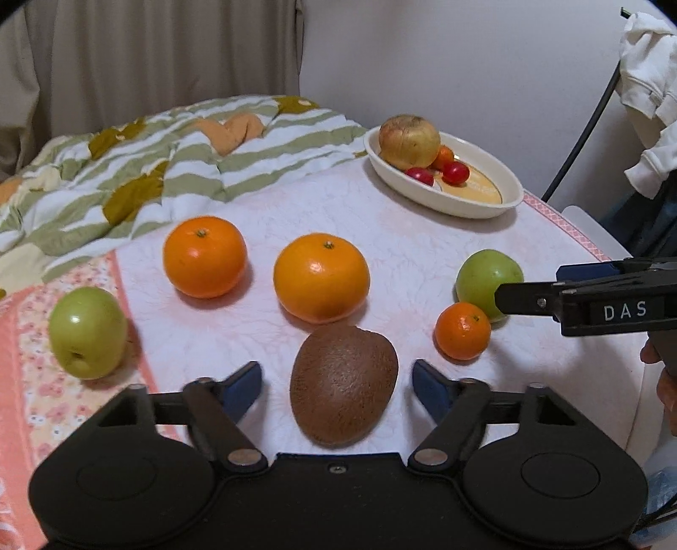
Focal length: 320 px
So which is further, pixel <166, 221> or pixel <232, 453>? Answer in JSON.
=> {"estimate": "pixel <166, 221>"}
Could you estimate how far pixel <378, 274> is from the camera in meters? Answer in JSON.
=> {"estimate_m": 0.237}
Give the depth of pixel <415, 140> relative to the camera. Report lengths in meters. Answer in JSON.
=> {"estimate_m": 0.301}
Which is farther away in this picture, pixel <319, 98> or pixel <135, 289>? Answer in JSON.
=> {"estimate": "pixel <319, 98>"}
How far does pixel <543, 149> lie from the point of view of this shot in meters? Answer in JSON.
=> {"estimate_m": 0.645}
Using depth, how far is pixel <135, 289> from pixel <415, 140> in meters? Answer in JSON.
=> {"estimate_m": 0.299}
